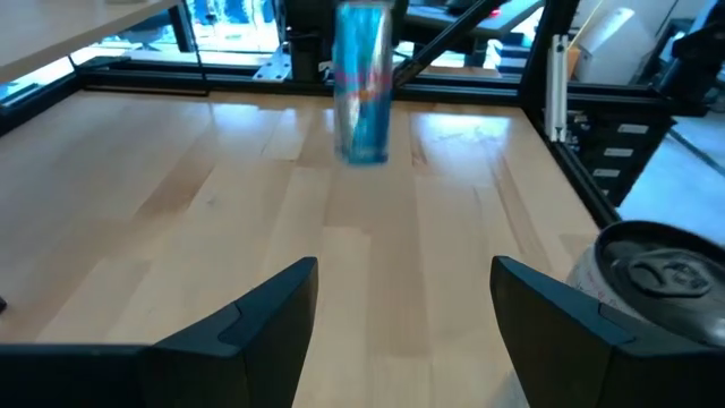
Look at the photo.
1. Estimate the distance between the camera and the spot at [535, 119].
The image puts the spot at [535, 119] at a depth of 553 mm.
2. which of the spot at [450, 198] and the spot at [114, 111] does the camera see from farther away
In this photo, of the spot at [450, 198] and the spot at [114, 111], the more distant one is the spot at [114, 111].
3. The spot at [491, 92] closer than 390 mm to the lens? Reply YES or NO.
NO
